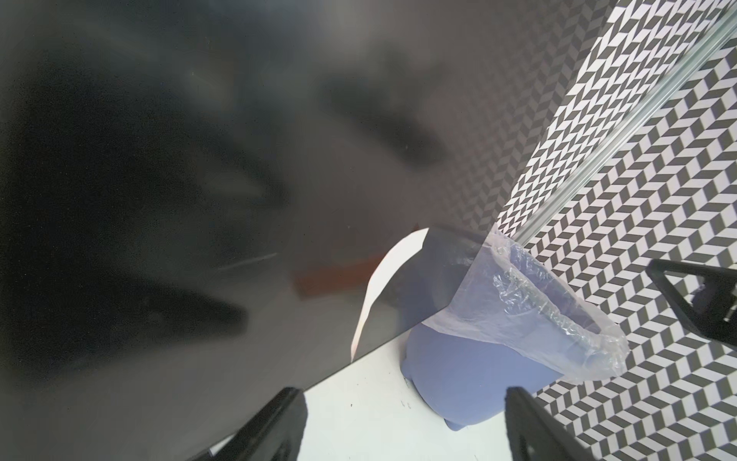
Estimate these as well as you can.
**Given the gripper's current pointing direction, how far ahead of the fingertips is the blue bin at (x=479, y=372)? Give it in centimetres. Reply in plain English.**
The forward offset of the blue bin at (x=479, y=372) from the gripper's fingertips along the approach axis is 18.9 cm.

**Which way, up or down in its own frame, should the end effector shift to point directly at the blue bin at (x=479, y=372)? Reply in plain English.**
In gripper coordinates, the vertical direction toward the blue bin at (x=479, y=372) is down.

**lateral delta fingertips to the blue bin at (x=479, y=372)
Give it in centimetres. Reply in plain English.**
The left-right offset of the blue bin at (x=479, y=372) with respect to the end effector is 13.5 cm right.

